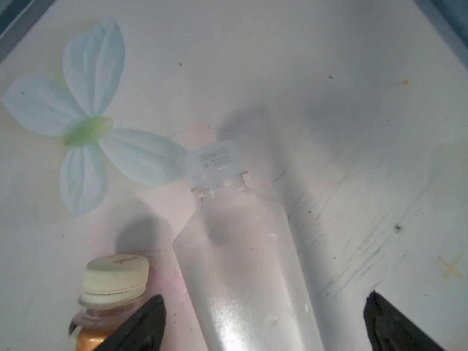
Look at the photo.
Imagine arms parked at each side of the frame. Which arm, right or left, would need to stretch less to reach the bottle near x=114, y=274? left
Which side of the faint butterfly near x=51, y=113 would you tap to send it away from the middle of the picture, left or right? right
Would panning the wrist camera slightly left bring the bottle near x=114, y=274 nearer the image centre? yes
